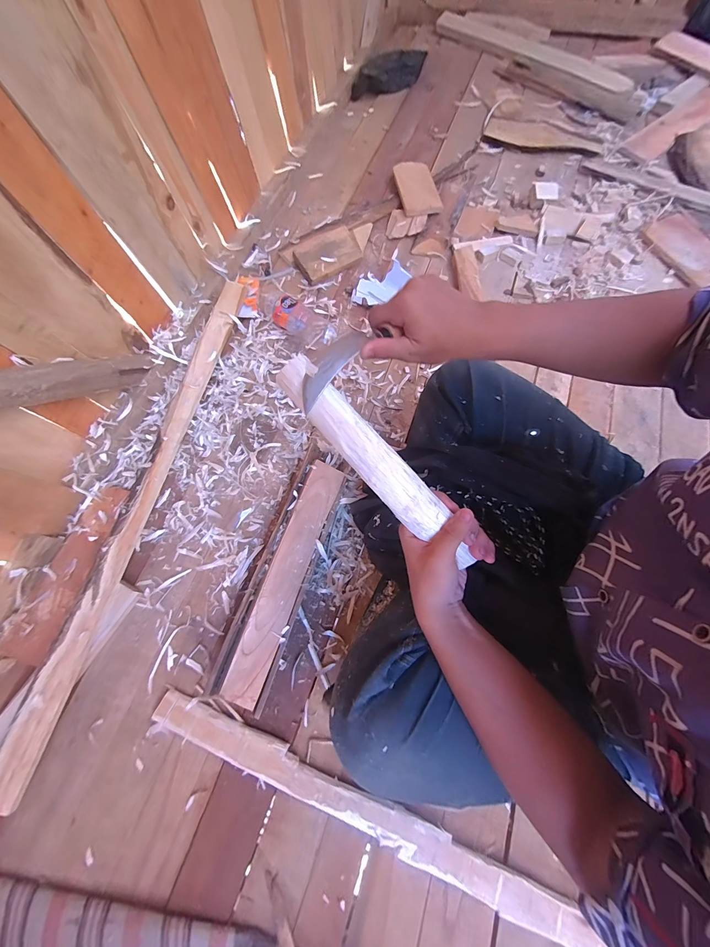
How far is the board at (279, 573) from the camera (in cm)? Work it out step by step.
Opposite edges: (330, 465), (233, 707)
True size ≈ 42.4 cm
Apparent size = √((330 - 233)² + (707 - 465)²) = 261 px
Focal length ≈ 330 px
Distance = focal length × true size / apparent size = 330 × 42.4 / 261 = 53.6 cm
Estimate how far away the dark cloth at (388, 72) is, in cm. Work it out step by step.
Opposite edges: (350, 101), (426, 52)
True size ≈ 29.7 cm
Apparent size = √((426 - 350)² + (101 - 52)²) = 90 px
Distance = focal length × true size / apparent size = 330 × 29.7 / 90 = 108.9 cm
